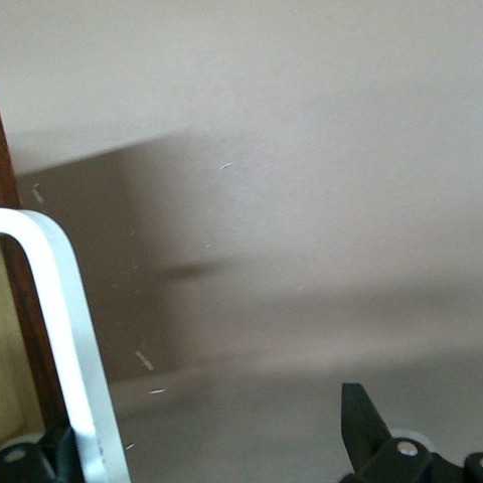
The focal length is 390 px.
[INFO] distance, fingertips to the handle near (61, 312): 7.9 cm
